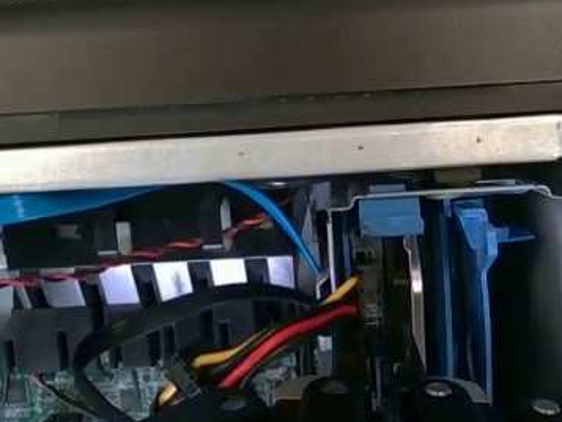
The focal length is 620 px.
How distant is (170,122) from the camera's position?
0.149 metres

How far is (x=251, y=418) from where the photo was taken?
101 mm

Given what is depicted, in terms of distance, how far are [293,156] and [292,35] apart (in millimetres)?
28

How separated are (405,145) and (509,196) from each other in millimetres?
64

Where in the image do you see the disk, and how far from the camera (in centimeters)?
[392, 224], 16.1 centimeters

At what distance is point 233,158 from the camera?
5.89 inches

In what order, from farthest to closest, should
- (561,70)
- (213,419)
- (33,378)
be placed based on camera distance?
(33,378), (561,70), (213,419)

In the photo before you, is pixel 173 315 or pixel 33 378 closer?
pixel 173 315

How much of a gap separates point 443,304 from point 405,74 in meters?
0.093

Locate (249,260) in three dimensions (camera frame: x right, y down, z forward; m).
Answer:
(-0.011, 0.018, 0.227)

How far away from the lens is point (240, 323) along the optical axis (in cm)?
23.7

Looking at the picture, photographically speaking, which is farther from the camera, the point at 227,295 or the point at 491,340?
the point at 227,295

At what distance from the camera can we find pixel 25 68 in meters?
0.150

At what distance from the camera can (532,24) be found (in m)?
0.138

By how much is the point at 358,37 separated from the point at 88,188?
2.94 inches

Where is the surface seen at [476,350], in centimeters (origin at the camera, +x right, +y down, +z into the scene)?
(6.3, 4.5, 19.9)

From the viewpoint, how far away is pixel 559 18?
13.7 cm

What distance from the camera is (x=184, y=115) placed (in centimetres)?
14.9
